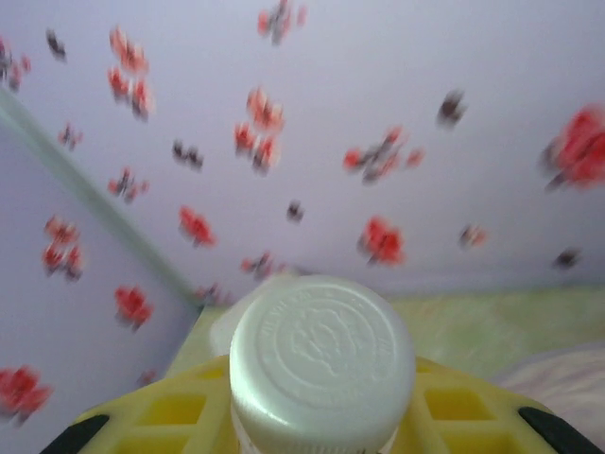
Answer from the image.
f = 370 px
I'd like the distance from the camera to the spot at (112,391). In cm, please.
84.3 centimeters.
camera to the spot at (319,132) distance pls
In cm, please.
57.9 centimeters.
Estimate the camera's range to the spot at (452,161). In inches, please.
21.2 inches.
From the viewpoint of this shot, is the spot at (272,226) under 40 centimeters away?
No.
